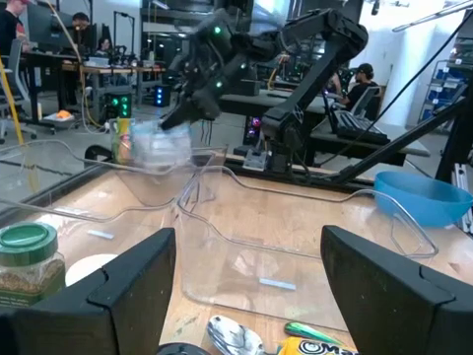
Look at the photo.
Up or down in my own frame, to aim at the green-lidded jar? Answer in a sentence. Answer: Camera frame says down.
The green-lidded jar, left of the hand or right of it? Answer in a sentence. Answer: That's left.
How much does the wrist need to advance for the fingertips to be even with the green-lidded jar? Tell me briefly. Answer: Estimated 0.095 m.
